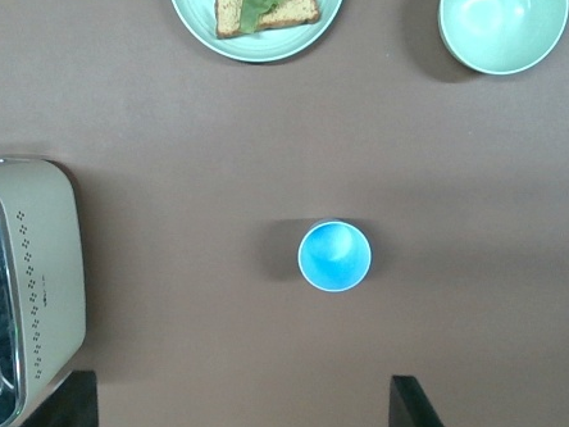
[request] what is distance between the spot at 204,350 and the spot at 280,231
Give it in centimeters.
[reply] 18.3 centimeters
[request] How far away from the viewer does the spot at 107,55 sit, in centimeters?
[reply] 57.1 centimeters
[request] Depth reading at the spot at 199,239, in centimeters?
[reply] 61.0 centimeters
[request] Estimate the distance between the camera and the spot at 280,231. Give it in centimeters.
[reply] 61.0 centimeters
